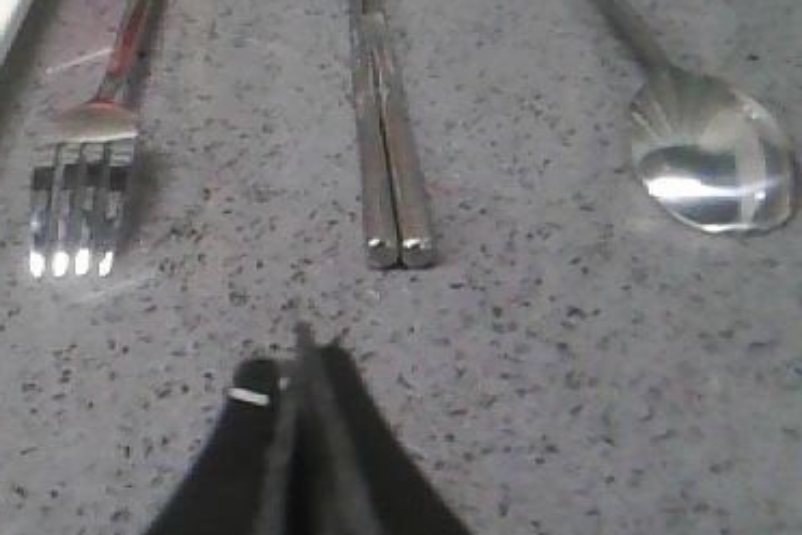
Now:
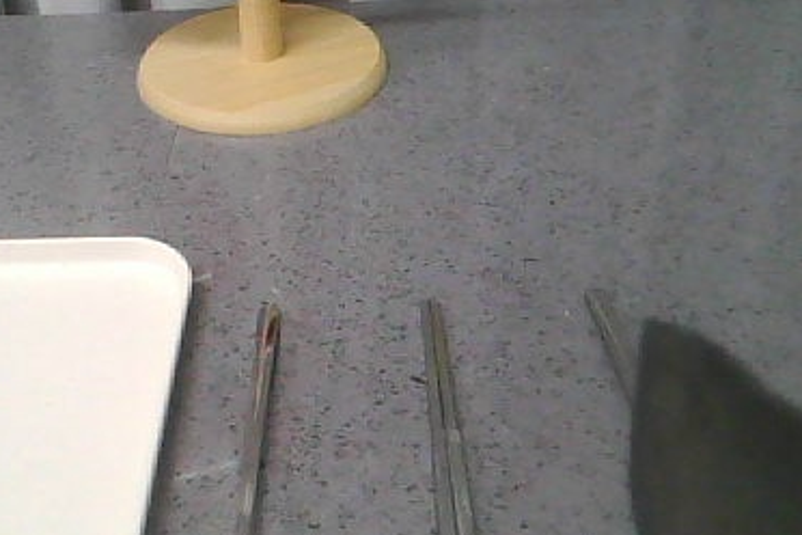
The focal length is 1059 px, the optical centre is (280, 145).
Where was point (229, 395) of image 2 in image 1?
[110, 6]
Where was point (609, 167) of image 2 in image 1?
out of view
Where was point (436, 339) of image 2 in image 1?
out of view
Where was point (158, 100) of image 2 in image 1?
out of view
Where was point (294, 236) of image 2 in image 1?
out of view
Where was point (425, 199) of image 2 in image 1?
out of view
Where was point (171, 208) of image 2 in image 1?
out of view
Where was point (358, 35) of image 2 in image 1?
out of view
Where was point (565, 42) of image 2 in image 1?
out of view
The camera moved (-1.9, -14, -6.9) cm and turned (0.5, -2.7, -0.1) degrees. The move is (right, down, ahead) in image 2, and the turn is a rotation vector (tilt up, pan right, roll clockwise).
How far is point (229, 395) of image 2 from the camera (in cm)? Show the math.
In image 1: (110, 6)
Lens distortion: small
Corrected for the turn = (110, 6) rotated by (-0.5, 2.7, 0.1) degrees = (161, 16)
Shift in y = 16 − 395 = -379 px
Pixels from centre = 16 − 145 = -129 px
Depth = (focal length × move down − pixels from centre × move ahead) / shift = (1059 × (-14) − (-129) × (-6.9)) / (-379) = (-14826 − 890.1) / (-379) = -15716.1 / (-379) = 41.5 cm
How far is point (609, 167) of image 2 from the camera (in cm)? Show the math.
In image 1: out of view, so can't triangulate
Depth by eye ≈ 53.2 cm
